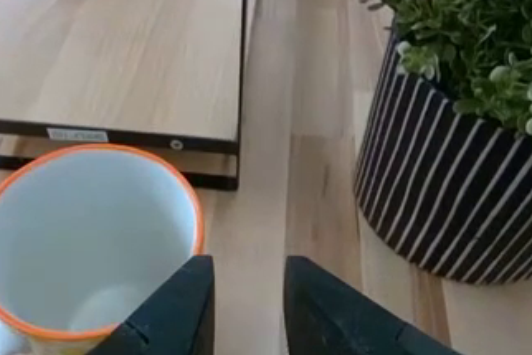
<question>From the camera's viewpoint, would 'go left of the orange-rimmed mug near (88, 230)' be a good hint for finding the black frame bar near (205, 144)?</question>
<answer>No</answer>
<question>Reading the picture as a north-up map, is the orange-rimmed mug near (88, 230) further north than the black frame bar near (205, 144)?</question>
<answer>No</answer>
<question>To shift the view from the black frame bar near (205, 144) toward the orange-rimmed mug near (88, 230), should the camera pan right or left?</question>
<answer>Left</answer>
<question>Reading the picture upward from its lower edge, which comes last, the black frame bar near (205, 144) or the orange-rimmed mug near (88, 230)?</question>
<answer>The black frame bar</answer>
